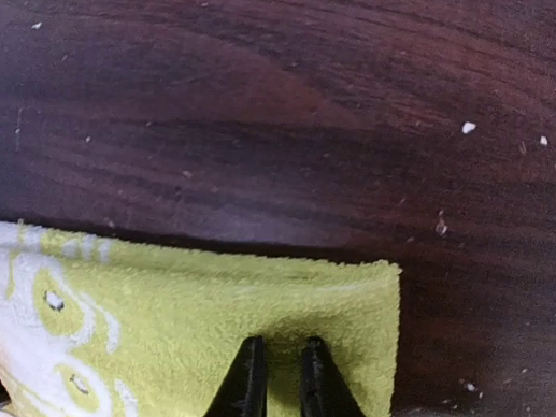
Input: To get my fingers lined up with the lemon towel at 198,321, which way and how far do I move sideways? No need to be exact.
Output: Left: 2 cm.
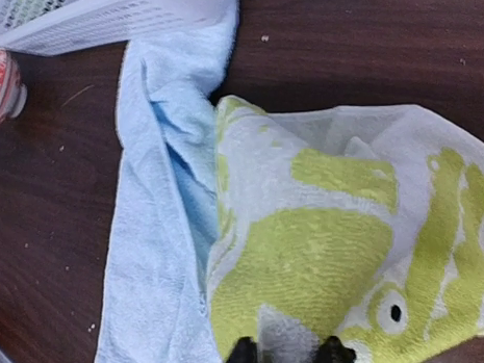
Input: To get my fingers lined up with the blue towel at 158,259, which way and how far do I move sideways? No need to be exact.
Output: Left: 10 cm.
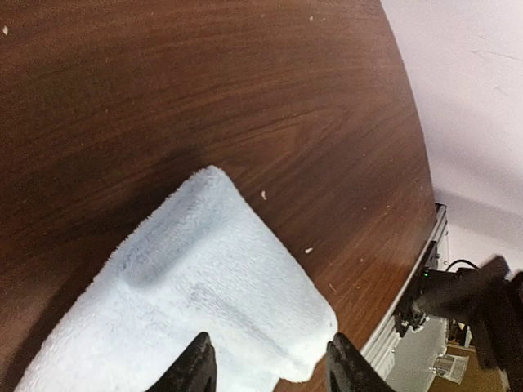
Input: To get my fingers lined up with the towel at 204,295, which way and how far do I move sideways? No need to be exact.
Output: Left: 4 cm.
